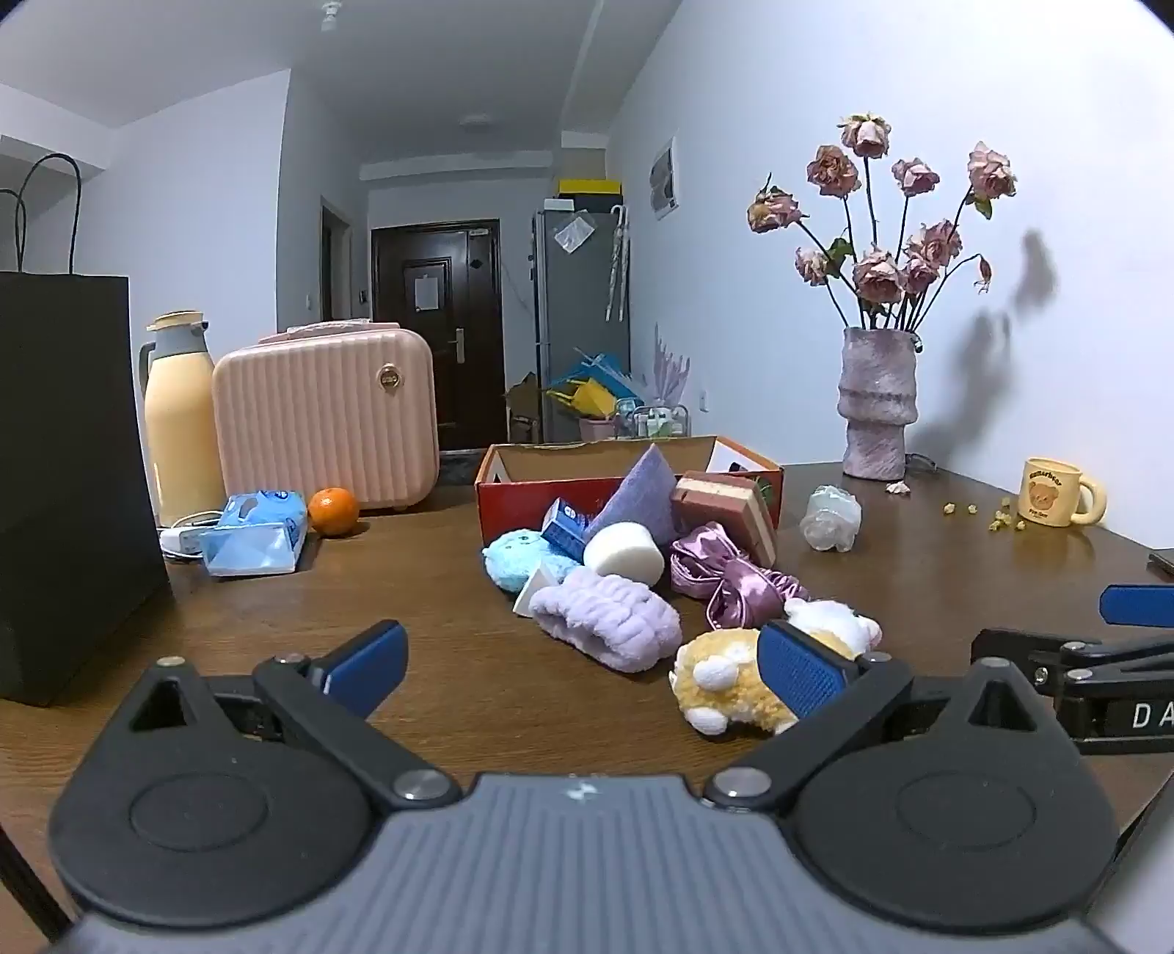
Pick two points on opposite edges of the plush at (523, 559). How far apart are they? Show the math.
Physical size ≈ 6.6 cm
Opposite edges: (485, 570), (558, 550)
Apparent size = √((558 − 485)² + (570 − 550)²) = 76 px
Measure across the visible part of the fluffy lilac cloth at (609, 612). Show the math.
Physical size ≈ 5.7 cm
Opposite edges: (587, 654), (628, 580)
Apparent size = √((628 − 587)² + (654 − 580)²) = 85 px
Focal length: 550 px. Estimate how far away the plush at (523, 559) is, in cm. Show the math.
Depth = focal length × physical size ÷ apparent size = 550 × 6.6 ÷ 76 = 47.8 cm
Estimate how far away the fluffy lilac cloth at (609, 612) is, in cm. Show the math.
Depth = focal length × physical size ÷ apparent size = 550 × 5.7 ÷ 85 = 36.9 cm
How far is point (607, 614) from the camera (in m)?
0.34
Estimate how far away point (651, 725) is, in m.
0.29
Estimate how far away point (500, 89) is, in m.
2.87
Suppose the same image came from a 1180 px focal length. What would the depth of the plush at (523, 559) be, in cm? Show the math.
Depth = focal length × physical size ÷ apparent size = 1180 × 6.6 ÷ 76 = 102.5 cm
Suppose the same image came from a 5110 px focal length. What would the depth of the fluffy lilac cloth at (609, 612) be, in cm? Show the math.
Depth = focal length × physical size ÷ apparent size = 5110 × 5.7 ÷ 85 = 342.7 cm
